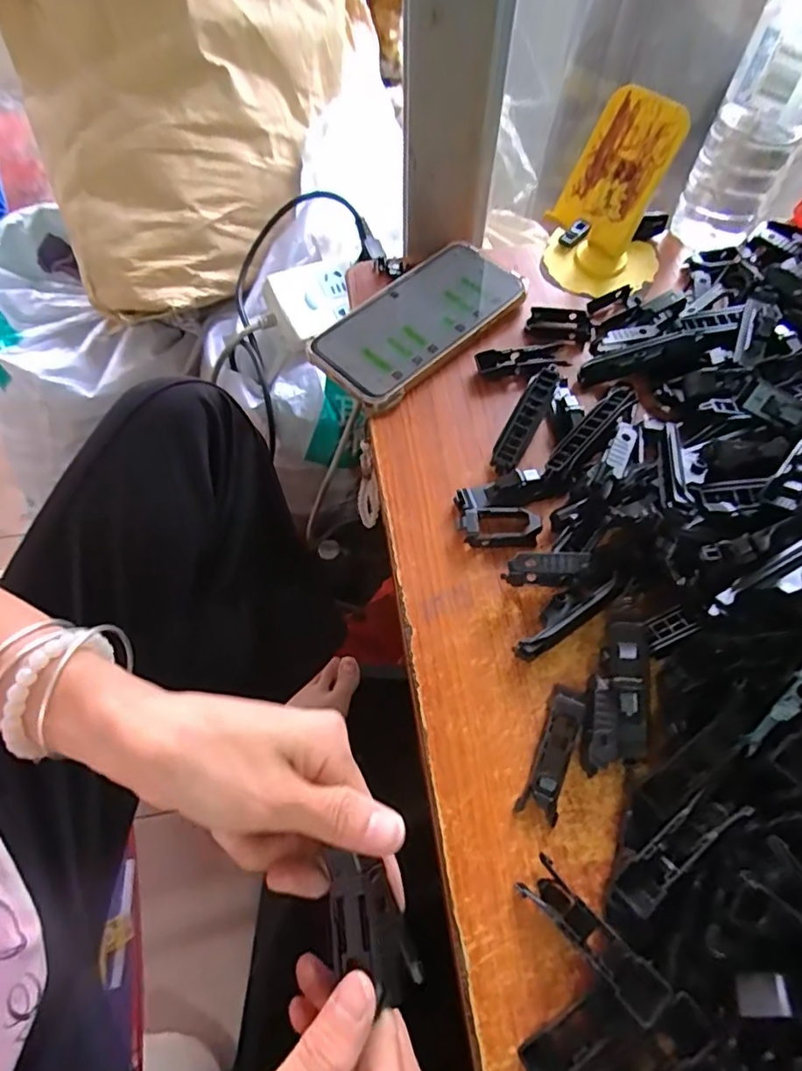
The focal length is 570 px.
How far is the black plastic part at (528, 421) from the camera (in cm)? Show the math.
Edge pixels: (555, 368), (495, 473)
Physical size parallel to the image plane: about 8.1 cm
Size in the image = sqrt((555 - 495)^2 + (473 - 368)^2) = 121 px
Depth = focal length * physical size / size in the image = 570 * 8.1 / 121 = 38.2 cm
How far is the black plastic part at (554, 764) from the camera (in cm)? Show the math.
Edge pixels: (560, 685), (518, 813)
Physical size parallel to the image plane: about 6.9 cm
Size in the image = sqrt((560 - 518)^2 + (813 - 685)^2) = 135 px
Depth = focal length * physical size / size in the image = 570 * 6.9 / 135 = 29.1 cm
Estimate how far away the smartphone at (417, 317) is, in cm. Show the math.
Edge pixels: (338, 384), (493, 262)
Physical size parallel to the image plane: about 15.0 cm
Size in the image = sqrt((493 - 338)^2 + (384 - 262)^2) = 197 px
Depth = focal length * physical size / size in the image = 570 * 15.0 / 197 = 43.4 cm
